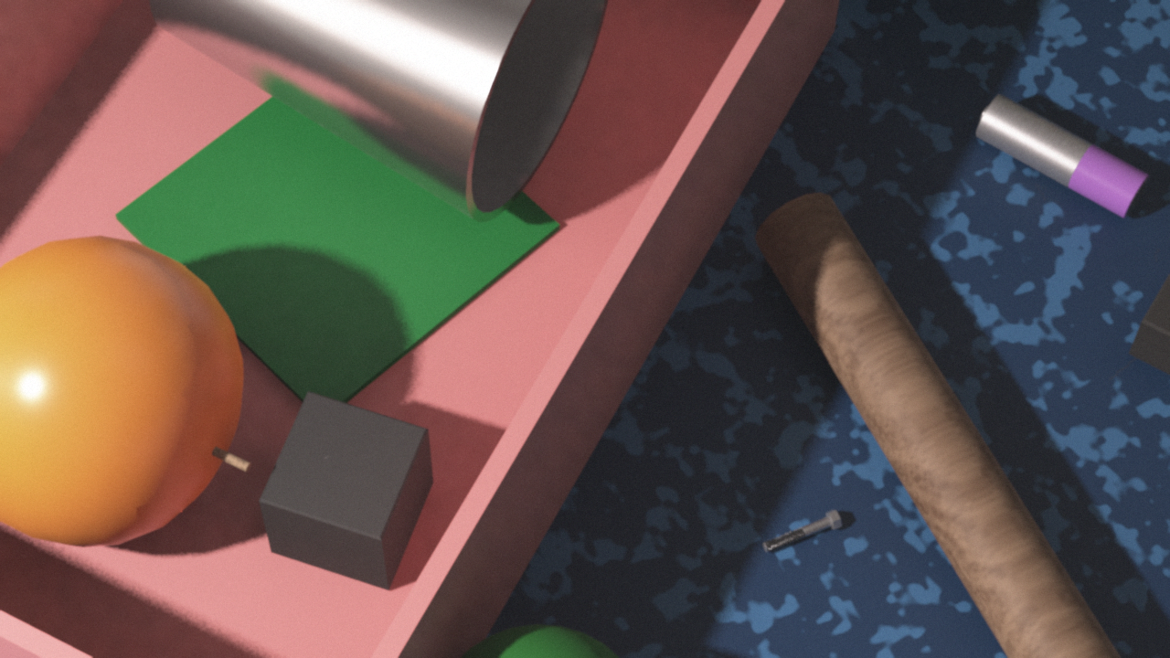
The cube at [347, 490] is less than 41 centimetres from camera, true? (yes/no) no
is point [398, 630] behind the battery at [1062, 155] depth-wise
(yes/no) no
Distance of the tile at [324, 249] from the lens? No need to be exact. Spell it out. seventy-four centimetres
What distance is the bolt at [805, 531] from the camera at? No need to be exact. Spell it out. seventy centimetres
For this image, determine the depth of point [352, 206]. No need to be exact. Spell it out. seventy-five centimetres
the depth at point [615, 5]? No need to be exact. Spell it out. seventy-nine centimetres
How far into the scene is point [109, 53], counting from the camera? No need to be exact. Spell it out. seventy-eight centimetres
